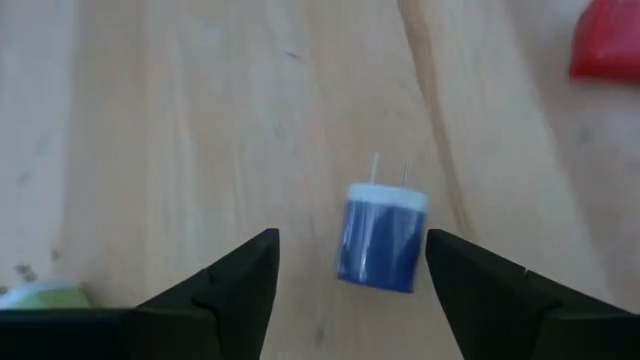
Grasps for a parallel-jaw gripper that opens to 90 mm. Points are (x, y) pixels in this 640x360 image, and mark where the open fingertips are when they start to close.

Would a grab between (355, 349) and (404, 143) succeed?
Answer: Yes

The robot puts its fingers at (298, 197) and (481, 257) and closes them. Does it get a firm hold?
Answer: Yes

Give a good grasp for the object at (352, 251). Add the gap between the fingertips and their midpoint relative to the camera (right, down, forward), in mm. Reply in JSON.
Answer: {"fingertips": [[320, 227], [446, 253]], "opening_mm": 50, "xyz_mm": [23, 23, 128]}

